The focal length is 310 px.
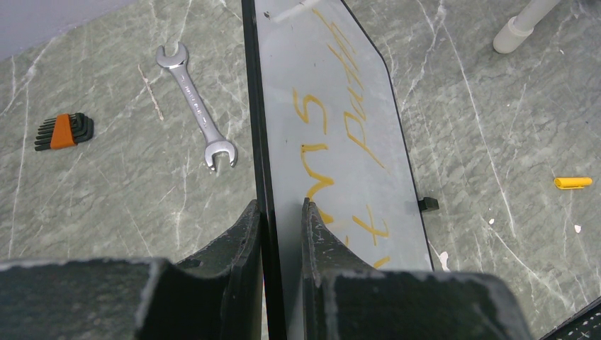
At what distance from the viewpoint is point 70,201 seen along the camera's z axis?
1.323 feet

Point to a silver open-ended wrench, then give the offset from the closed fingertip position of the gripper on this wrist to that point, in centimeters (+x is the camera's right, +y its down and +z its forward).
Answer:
(197,106), offset (-14.0, -11.1, 28.7)

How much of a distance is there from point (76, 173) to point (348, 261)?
18.16 inches

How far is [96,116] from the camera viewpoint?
1.433 ft

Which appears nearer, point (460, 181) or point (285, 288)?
point (285, 288)

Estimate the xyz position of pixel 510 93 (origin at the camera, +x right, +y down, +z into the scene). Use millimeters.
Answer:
(303, -113, 435)

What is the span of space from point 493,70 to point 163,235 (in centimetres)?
51.7

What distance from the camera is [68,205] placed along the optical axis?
0.40 metres

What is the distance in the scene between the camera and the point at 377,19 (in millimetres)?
475

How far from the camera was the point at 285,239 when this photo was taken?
0.415 ft

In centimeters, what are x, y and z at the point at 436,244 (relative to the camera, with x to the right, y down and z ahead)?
(17.2, 9.0, 38.1)

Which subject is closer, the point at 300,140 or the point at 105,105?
the point at 300,140

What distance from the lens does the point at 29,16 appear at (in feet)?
1.45

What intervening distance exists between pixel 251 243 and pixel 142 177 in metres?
0.38

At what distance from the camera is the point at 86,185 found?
40.9 centimetres

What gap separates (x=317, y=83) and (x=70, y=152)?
0.40 m

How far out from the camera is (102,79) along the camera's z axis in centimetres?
45.4

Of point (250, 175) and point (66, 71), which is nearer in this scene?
point (250, 175)
